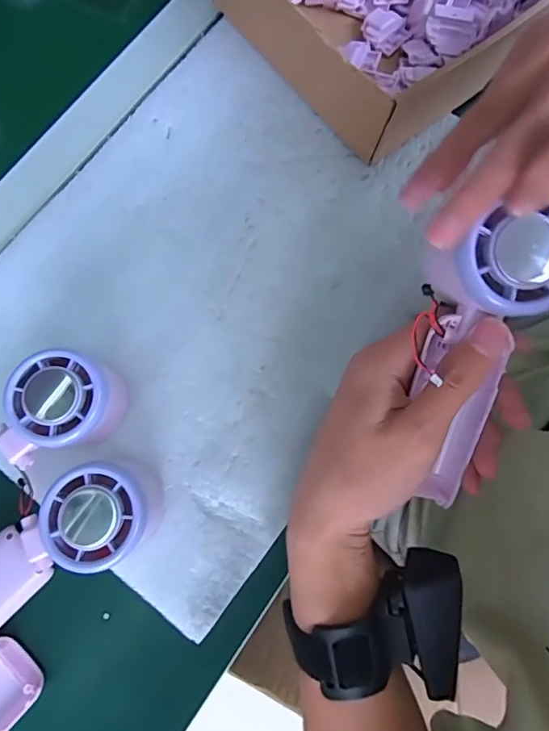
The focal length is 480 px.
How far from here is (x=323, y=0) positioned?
14.40 inches

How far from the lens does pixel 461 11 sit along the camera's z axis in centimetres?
34.2

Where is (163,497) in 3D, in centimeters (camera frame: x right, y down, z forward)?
(-7.1, 8.4, 31.9)

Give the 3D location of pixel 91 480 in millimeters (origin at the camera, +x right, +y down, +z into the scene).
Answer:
(-99, 61, 268)

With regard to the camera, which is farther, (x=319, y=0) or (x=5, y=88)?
(x=5, y=88)

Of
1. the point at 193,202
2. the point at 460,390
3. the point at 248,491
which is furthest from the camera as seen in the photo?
the point at 193,202

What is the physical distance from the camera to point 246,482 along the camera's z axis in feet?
1.047

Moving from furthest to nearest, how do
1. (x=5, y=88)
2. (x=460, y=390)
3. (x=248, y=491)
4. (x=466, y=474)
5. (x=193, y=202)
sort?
(x=5, y=88) > (x=193, y=202) > (x=248, y=491) > (x=466, y=474) > (x=460, y=390)

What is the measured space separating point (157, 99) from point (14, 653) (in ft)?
1.279

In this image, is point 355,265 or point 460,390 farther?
point 355,265

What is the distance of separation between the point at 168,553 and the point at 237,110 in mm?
322

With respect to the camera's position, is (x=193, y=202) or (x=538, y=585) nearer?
(x=538, y=585)

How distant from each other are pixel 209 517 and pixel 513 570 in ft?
0.619

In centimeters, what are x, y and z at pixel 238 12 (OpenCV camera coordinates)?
(-2.8, -27.8, 35.4)

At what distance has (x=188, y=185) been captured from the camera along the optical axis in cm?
35.3

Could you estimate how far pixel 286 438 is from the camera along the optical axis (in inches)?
12.67

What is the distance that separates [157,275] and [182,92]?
0.501ft

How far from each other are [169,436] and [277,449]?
7.2 centimetres

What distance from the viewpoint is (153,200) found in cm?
34.9

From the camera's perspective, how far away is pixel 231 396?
12.86 inches

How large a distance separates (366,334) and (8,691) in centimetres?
31.2

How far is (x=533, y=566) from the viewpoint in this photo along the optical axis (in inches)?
11.06

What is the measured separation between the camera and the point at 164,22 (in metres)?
0.381
